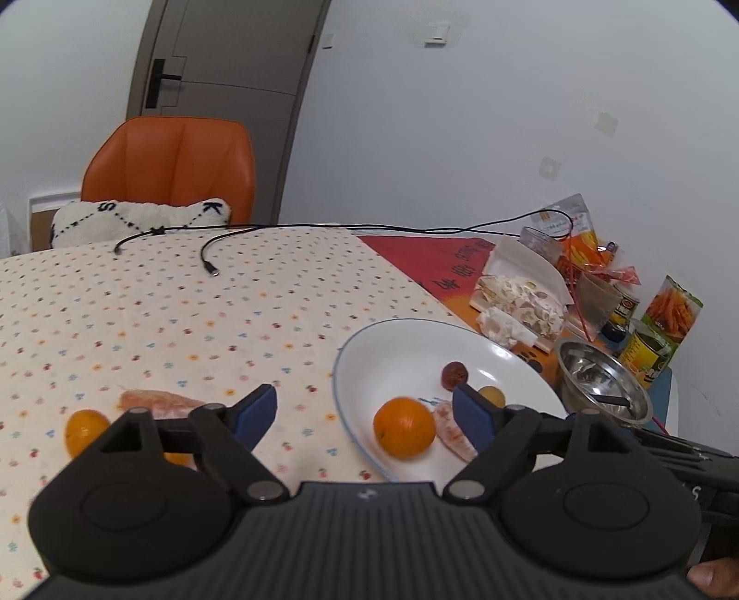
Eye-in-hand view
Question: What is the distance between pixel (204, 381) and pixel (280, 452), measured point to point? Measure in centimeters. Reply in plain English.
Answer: Pixel (204, 381) and pixel (280, 452) are 8.5 cm apart.

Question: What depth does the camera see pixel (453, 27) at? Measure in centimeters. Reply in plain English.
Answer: Pixel (453, 27) is at a depth of 82.0 cm.

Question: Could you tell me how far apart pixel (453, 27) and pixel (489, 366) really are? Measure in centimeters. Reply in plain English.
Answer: Measured in 3D, the distance from pixel (453, 27) to pixel (489, 366) is 111.2 cm.

